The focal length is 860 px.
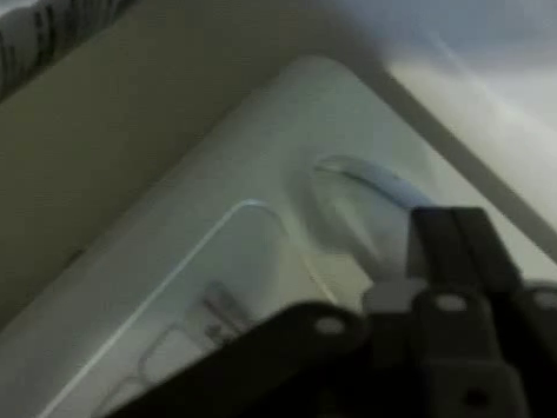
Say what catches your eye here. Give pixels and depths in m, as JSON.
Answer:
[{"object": "raised button", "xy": [369, 200], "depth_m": 0.192}]

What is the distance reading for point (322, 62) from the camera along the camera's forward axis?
20.3 centimetres

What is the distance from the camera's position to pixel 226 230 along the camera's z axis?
0.559ft

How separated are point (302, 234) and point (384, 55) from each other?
0.054 m

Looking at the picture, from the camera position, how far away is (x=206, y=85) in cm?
24.6

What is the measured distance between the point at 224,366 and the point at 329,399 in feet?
0.057

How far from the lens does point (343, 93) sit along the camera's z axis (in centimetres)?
19.8

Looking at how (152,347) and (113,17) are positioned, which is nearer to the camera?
(152,347)

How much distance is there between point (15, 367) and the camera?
0.476ft

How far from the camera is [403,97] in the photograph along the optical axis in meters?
0.212

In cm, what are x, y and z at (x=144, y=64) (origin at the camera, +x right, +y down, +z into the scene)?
(-4.0, -4.3, 25.4)

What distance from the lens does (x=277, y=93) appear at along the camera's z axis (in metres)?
0.195

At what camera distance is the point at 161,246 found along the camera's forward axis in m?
0.163

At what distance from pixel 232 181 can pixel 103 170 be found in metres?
0.134

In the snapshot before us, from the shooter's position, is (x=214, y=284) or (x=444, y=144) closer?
(x=214, y=284)

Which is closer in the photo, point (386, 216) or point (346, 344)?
point (346, 344)

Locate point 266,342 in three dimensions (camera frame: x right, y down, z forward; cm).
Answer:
(-0.2, 1.8, 11.6)

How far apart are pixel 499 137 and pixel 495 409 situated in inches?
4.71
